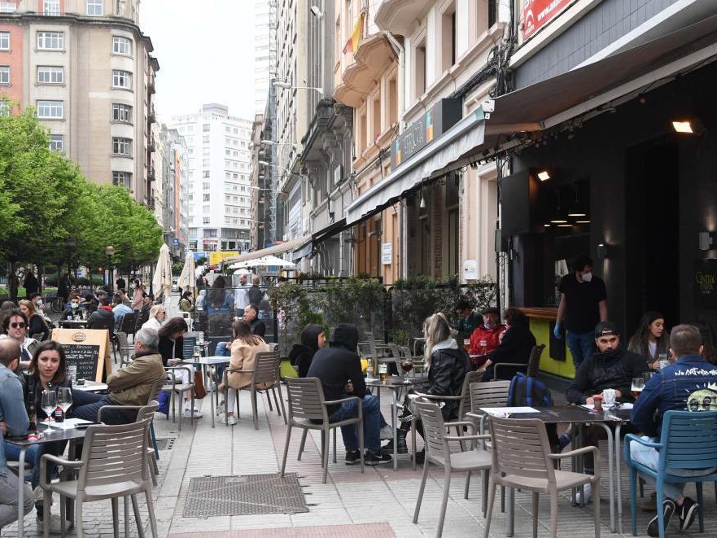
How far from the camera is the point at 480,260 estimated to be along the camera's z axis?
17.5 metres

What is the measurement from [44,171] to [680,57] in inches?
1424

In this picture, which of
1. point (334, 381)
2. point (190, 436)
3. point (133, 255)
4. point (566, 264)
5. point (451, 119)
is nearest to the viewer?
point (334, 381)

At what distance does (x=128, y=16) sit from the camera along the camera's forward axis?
261 feet

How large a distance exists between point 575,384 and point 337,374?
7.62 feet

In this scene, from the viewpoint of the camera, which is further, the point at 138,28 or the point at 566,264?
the point at 138,28

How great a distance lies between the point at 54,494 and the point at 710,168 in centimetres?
761

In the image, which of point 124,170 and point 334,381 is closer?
point 334,381

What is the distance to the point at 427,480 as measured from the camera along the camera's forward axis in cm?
812

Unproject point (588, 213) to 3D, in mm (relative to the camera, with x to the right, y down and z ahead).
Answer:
(3590, -863, 13556)

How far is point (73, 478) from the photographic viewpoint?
22.0 ft

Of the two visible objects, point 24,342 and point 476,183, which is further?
point 476,183

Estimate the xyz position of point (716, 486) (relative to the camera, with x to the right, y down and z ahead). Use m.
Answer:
(2.59, 1.57, 6.28)

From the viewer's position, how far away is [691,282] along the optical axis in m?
10.1

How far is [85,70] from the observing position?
7553cm

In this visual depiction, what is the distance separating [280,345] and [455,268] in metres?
6.01

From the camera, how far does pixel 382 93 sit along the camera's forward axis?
2726 centimetres

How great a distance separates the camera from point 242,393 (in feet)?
47.6

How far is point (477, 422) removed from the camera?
7171 millimetres

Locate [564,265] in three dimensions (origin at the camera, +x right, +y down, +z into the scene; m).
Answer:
(3.48, -0.05, 14.70)

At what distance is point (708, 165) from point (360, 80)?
20159 millimetres

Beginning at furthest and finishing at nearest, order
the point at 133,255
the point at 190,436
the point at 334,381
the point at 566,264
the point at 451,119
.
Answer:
the point at 133,255 > the point at 451,119 > the point at 566,264 > the point at 190,436 > the point at 334,381

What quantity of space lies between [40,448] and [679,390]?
180 inches
